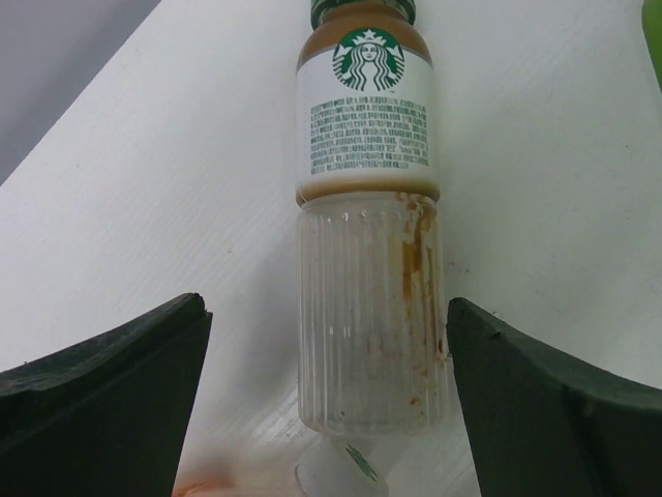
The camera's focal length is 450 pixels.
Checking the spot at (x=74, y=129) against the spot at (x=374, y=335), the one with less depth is the spot at (x=374, y=335).
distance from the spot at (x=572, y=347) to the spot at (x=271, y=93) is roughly 6.5 in
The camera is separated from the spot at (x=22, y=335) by 8.2 in.
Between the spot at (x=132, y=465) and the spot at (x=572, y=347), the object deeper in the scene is the spot at (x=572, y=347).
